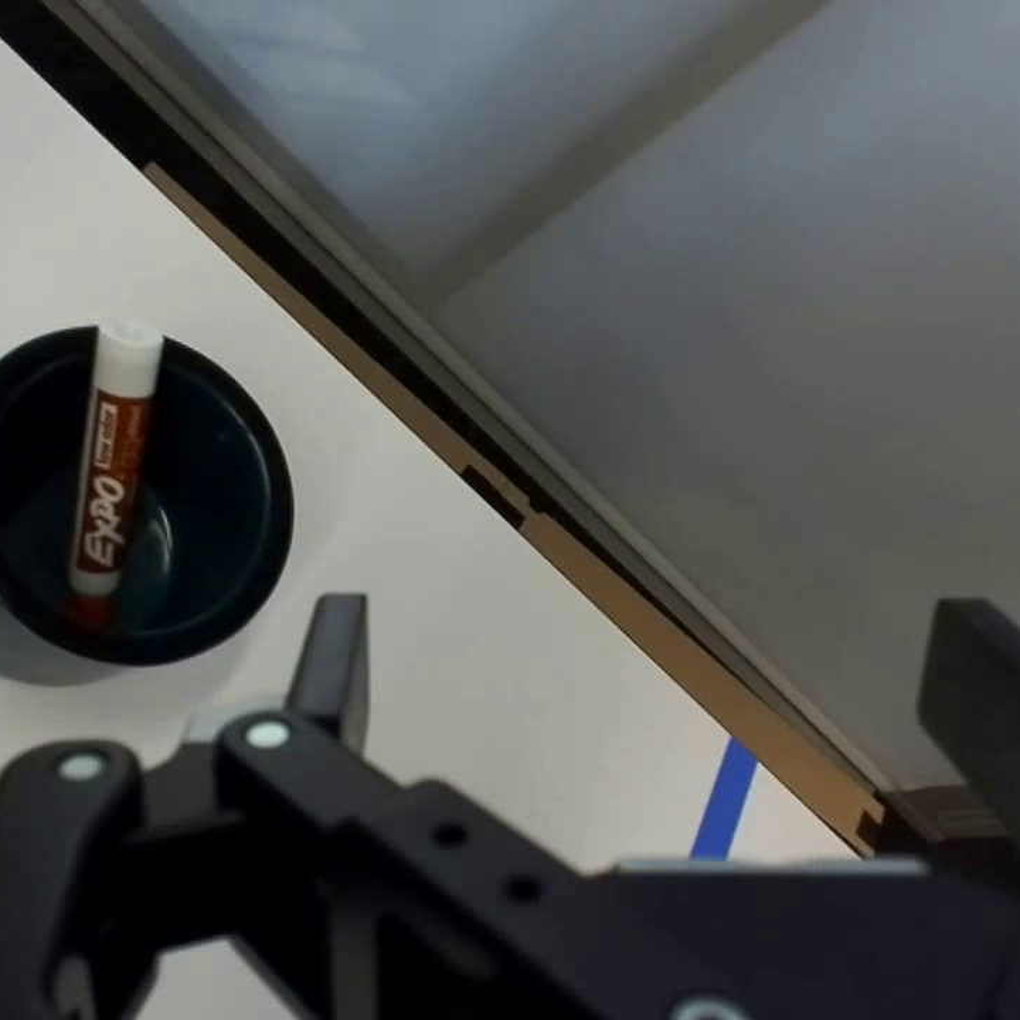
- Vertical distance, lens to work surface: 38.1 centimetres
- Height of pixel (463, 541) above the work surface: 0.0 centimetres
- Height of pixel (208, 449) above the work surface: 6.7 centimetres
